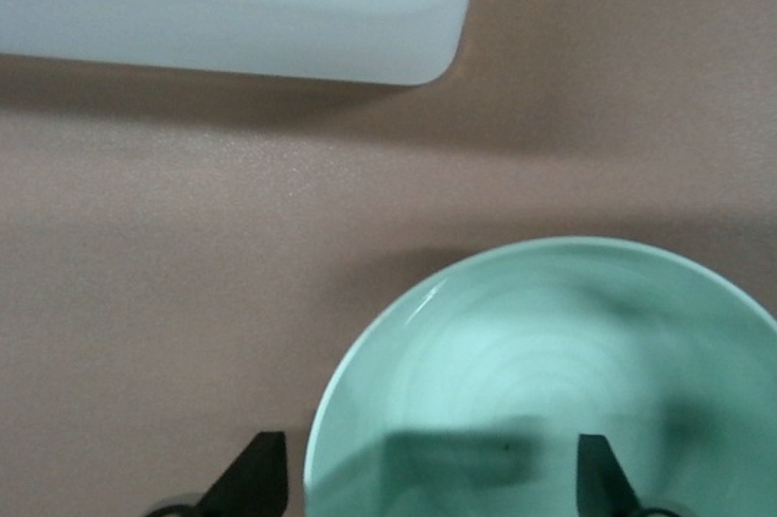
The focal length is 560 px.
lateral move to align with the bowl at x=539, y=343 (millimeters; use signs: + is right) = 32
